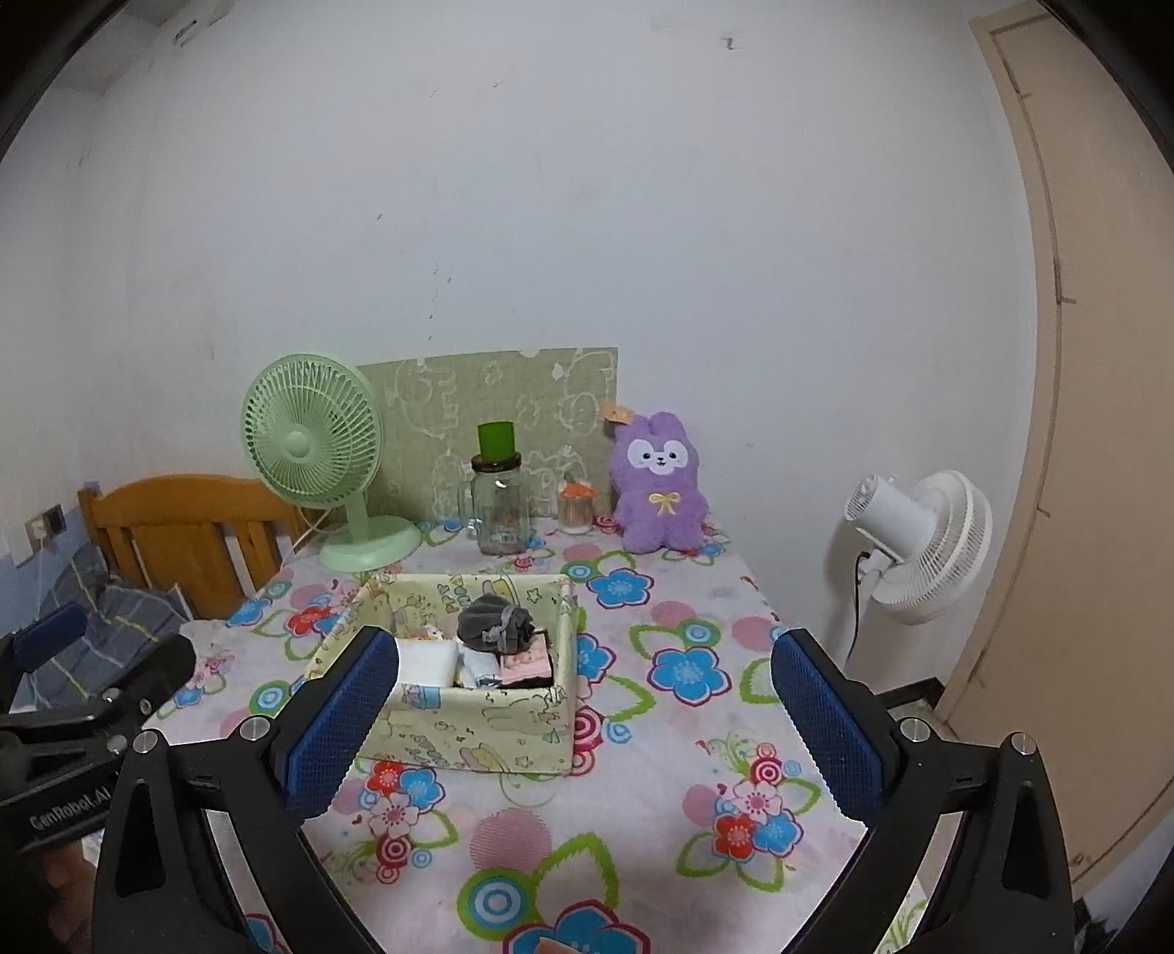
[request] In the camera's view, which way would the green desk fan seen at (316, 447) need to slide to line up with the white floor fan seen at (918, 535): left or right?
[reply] right
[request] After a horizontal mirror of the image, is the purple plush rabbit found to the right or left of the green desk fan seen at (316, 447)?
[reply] left
